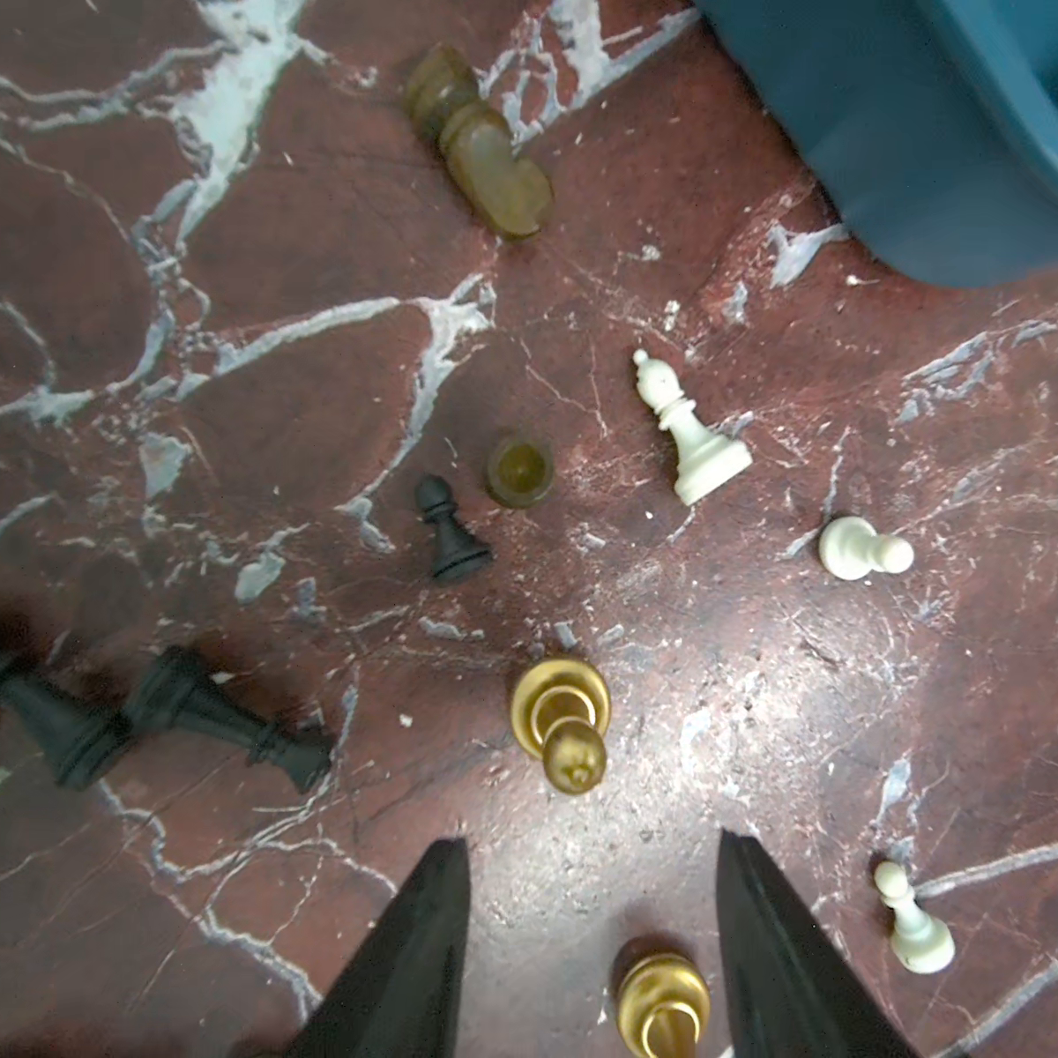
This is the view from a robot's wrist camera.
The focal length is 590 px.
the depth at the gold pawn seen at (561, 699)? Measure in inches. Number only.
5.6
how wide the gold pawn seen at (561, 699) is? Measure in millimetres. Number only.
23
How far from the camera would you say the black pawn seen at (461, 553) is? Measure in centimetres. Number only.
13.4
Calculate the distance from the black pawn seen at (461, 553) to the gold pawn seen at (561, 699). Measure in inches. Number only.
1.6
